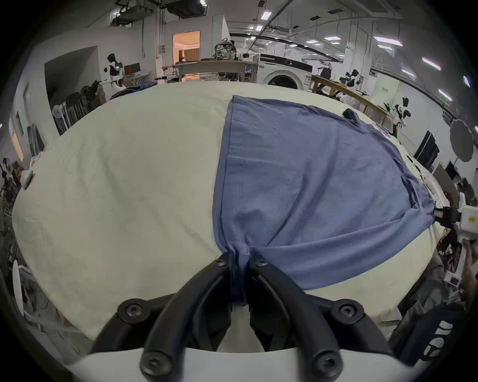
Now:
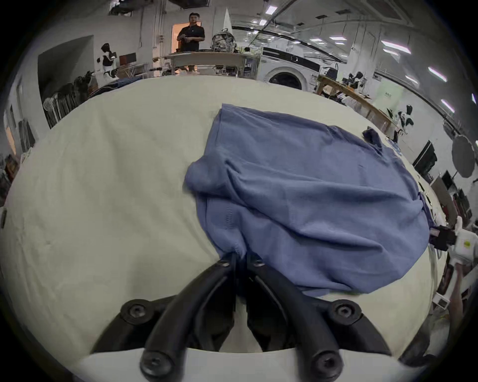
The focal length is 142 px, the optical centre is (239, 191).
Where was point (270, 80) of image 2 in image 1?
[269, 83]
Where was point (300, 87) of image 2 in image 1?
[296, 88]
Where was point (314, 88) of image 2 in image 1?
[309, 88]
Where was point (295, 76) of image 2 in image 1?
[291, 78]
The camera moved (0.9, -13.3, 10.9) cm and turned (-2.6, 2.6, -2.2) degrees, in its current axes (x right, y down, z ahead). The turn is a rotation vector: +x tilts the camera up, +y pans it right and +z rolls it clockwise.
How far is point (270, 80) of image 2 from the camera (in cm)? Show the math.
Match in image 1: (269, 83)
Lens distortion: too large to triangulate
Depth ≈ 106.7 cm
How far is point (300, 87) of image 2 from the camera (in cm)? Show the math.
Match in image 1: (296, 88)
Lens distortion: too large to triangulate
Depth ≈ 108.6 cm
